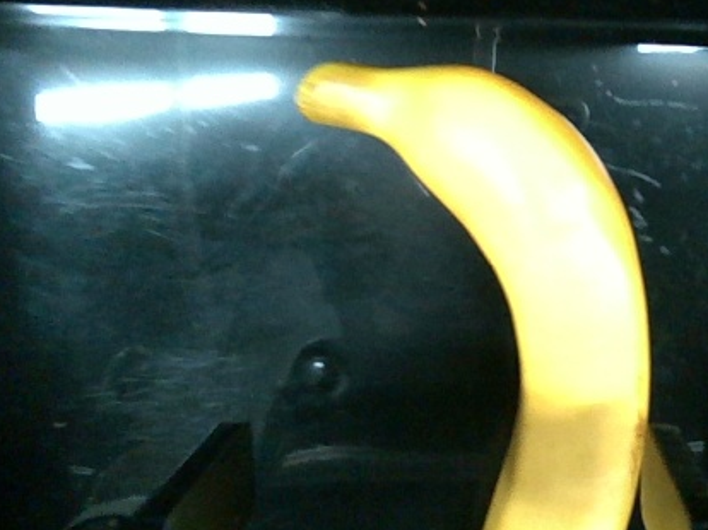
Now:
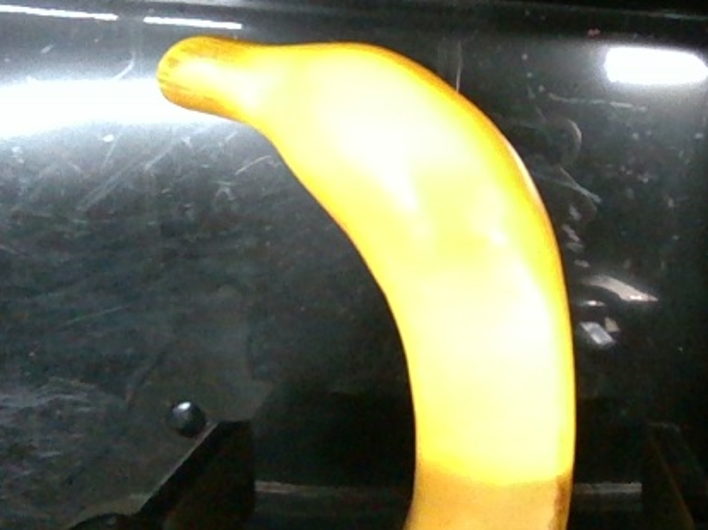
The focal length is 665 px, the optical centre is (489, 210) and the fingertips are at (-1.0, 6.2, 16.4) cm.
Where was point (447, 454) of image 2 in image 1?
[549, 392]
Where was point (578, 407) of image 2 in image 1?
[651, 353]
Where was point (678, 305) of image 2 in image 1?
out of view
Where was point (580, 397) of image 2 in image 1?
[652, 346]
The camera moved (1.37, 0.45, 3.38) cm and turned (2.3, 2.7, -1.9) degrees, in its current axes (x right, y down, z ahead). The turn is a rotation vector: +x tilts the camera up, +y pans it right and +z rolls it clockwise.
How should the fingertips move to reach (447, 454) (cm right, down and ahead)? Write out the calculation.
Match in image 1: (549, 392)
Lens distortion: small
With the camera's turn undone = (549, 392) rotated by (-2.3, -2.7, 1.9) degrees = (511, 422)
Parallax in x = 511 - 447 = 64 px
Pixels from centre = 511 - 489 = 22 px
Depth = (focal length * move right - pixels from centre * move ahead) / parallax = (665 * 1.37 - 22 * 3.38) / 64 = (911.05 - 74.36) / 64 = 836.69 / 64 = 13.1 cm
Right of the camera = (x - centre x) * depth / focal length = (447 - 489) * 13.1 / 665 = -0.8 cm
Down from the camera = (y - centre y) * depth / focal length = (454 - 210) * 13.1 / 665 = 4.8 cm
Offset = (right, down, depth) - fingertips = (-0.8, 4.8, 13.1) - (-1.0, 6.2, 16.4) = (0.2, -1.4, -3.3) cm
Between the fingers? maybe
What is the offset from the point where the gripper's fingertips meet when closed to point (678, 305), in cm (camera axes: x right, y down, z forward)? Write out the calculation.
Match in image 1: out of view, so can't triangulate
Depth by eye ≈ 16.6 cm
Right of the camera = (x - centre x) * depth / focal length = (678 - 489) * 16.6 / 665 = 4.7 cm
Down from the camera = (y - centre y) * depth / focal length = (305 - 210) * 16.6 / 665 = 2.4 cm
Offset = (right, down, depth) - fingertips = (4.7, 2.4, 16.6) - (-1.0, 6.2, 16.4) = (5.7, -3.8, 0.2) cm
Between the fingers? no
